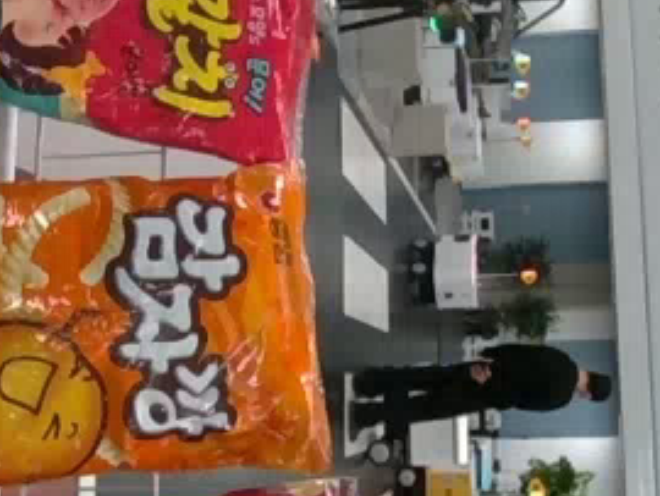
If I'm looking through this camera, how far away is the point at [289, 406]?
~494 mm
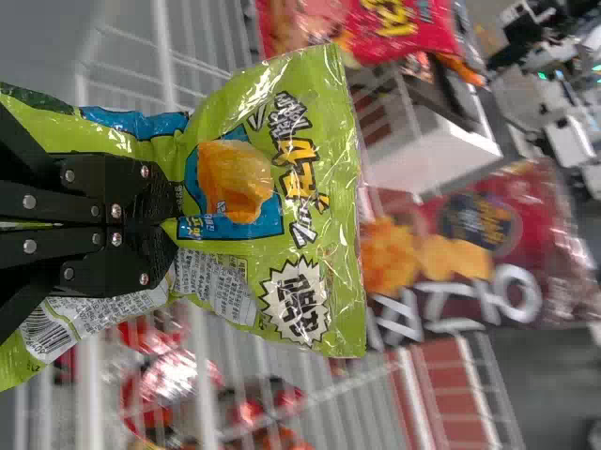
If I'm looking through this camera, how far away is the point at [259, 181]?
~145 mm
